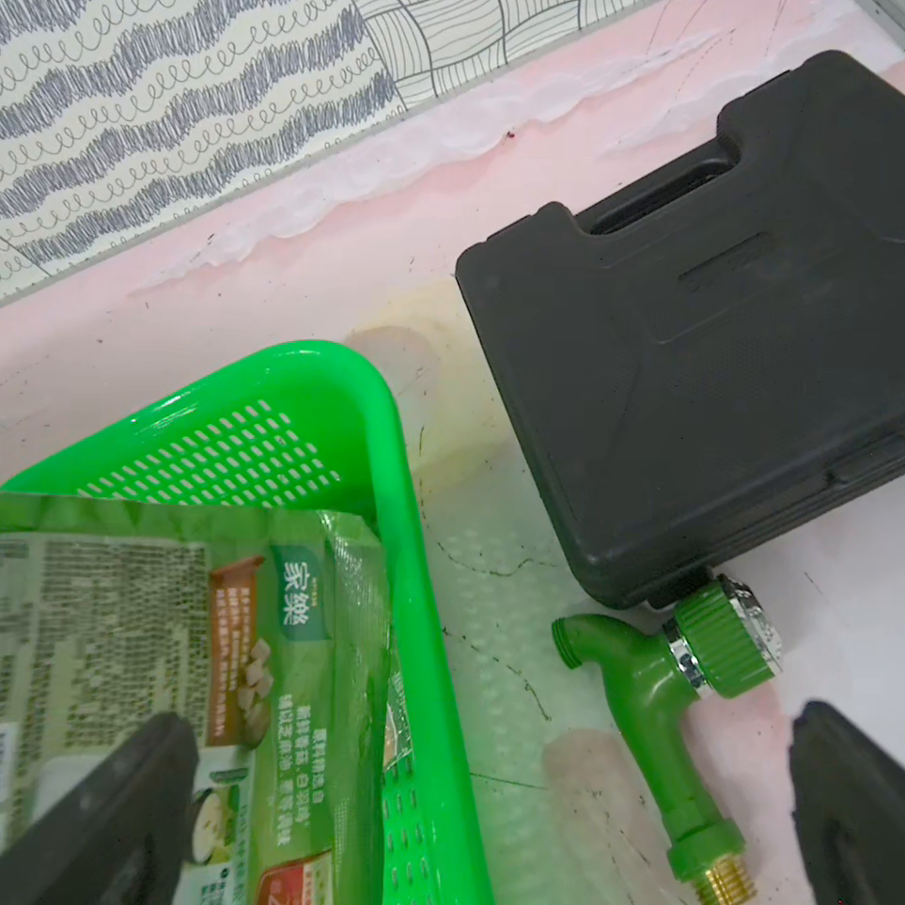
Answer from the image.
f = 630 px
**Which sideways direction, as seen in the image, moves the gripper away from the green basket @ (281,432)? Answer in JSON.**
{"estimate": "right"}

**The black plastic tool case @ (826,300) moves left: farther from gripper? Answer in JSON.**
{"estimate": false}

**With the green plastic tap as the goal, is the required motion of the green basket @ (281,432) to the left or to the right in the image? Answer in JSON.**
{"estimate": "right"}

